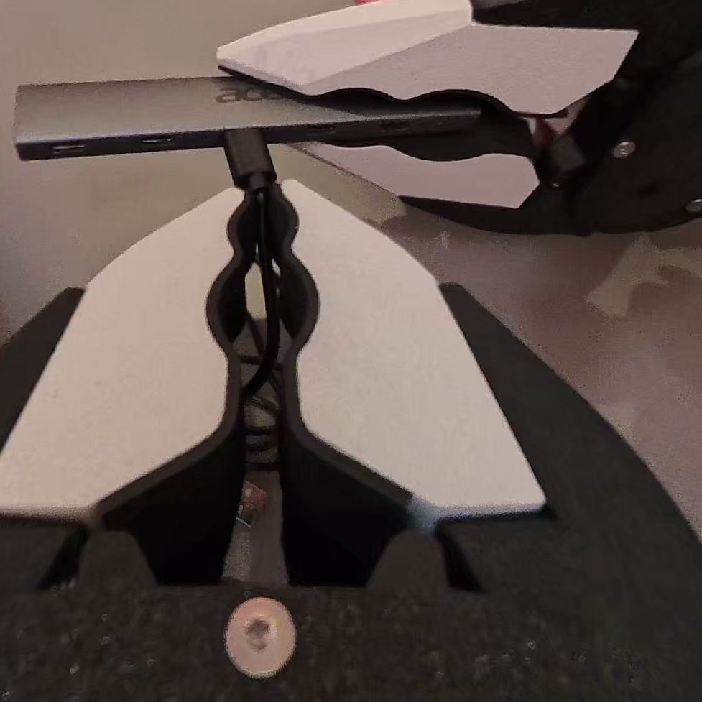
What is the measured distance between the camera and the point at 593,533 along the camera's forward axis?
7.0 cm

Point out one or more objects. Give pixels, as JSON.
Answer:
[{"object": "thin black cable", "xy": [272, 307]}]

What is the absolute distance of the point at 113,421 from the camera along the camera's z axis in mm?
72

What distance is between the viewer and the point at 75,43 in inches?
9.78

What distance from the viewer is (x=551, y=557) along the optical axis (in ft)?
0.221

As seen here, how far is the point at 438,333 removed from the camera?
0.089 meters

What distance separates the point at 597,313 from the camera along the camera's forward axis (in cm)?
25.9
